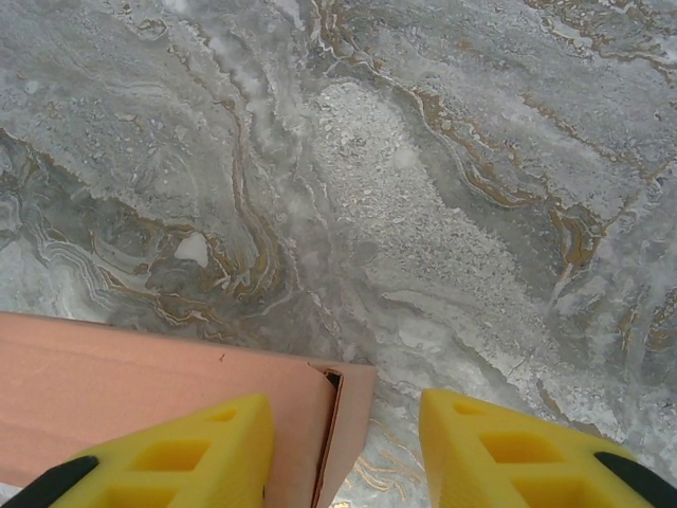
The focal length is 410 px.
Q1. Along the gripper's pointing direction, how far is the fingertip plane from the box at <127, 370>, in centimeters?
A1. 2.0

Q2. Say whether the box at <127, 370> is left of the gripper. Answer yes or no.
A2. Yes

